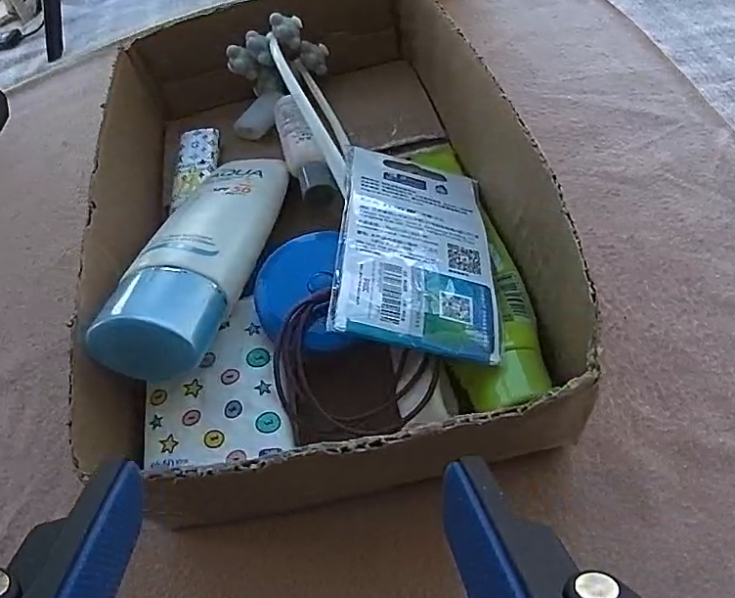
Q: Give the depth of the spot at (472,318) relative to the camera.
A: Approximately 200 mm.
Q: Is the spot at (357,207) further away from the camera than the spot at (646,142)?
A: Nope.
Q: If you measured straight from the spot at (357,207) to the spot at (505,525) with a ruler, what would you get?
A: Approximately 152 mm.
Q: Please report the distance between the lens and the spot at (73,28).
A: Approximately 481 mm.
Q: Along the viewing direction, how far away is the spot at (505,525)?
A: Approximately 91 mm.
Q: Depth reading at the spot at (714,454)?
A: Approximately 200 mm.
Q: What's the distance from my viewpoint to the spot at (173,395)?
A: Approximately 205 mm.
